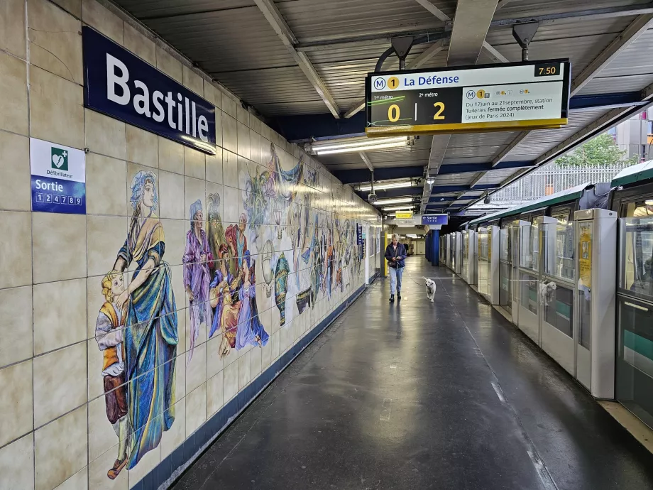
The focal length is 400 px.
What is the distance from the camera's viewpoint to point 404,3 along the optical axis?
277 cm

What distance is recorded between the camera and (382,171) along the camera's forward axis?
29.4ft

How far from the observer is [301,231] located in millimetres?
6223

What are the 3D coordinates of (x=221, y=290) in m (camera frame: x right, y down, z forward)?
(-0.97, 0.42, 3.68)

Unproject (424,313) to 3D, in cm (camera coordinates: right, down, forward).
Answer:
(227, 158, 922)

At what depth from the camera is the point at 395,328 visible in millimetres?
7719

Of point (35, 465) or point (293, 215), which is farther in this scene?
point (293, 215)

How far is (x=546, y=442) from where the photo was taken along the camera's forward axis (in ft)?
11.3

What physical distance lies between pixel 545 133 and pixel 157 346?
6.15 meters

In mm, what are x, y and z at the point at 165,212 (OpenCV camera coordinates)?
(-1176, -235, 2906)

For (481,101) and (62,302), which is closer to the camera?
(62,302)

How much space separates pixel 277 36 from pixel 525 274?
251 inches

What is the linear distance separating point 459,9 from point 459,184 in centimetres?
994

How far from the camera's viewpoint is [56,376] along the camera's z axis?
2021 mm

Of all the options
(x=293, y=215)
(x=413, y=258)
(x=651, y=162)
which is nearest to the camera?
(x=651, y=162)

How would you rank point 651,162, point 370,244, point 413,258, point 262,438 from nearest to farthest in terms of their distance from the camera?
point 262,438 → point 651,162 → point 370,244 → point 413,258

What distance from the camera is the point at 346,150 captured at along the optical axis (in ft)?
19.2

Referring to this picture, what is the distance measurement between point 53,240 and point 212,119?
74.7 inches

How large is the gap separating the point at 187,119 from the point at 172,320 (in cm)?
156

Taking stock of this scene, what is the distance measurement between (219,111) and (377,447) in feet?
10.7

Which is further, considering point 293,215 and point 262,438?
point 293,215

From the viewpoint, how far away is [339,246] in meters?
9.28

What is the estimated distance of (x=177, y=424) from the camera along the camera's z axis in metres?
3.00
